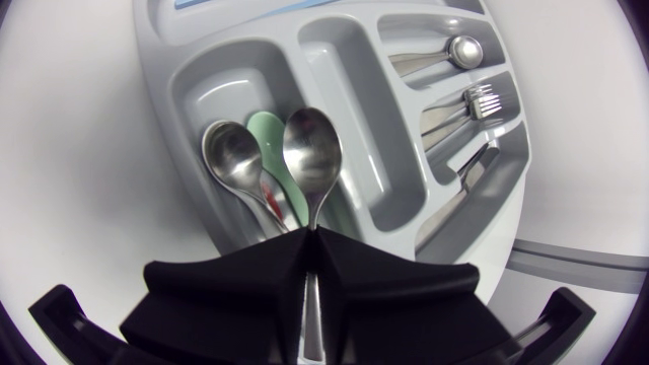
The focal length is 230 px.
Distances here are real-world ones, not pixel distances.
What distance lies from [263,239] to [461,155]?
0.588 feet

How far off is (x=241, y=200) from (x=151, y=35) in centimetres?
10.3

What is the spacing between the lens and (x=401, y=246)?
0.125 m

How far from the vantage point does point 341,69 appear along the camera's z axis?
0.136 meters

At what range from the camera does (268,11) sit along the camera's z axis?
0.133m

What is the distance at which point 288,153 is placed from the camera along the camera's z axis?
0.331ft

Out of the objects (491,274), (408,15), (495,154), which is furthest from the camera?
(491,274)

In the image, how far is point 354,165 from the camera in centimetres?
14.7

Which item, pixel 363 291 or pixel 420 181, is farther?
pixel 420 181

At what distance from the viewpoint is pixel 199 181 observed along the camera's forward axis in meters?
0.093

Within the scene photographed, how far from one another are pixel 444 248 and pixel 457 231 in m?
0.025

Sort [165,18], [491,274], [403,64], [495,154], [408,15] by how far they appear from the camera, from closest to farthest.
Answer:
[165,18] → [408,15] → [403,64] → [495,154] → [491,274]

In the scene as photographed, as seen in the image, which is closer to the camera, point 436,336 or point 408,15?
point 436,336

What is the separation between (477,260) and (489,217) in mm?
124

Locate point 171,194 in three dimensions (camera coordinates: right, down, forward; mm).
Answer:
(-83, 13, 115)

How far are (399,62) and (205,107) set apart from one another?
0.157 metres

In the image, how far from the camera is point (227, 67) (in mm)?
110

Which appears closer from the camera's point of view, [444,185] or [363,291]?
[363,291]

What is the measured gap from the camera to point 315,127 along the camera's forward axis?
0.329 feet

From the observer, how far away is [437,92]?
0.541ft

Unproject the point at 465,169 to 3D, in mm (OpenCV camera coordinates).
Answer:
(164, -1, 213)

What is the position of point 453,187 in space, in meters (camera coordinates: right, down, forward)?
(0.095, 0.011, 0.137)

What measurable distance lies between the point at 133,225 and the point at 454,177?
0.211 meters
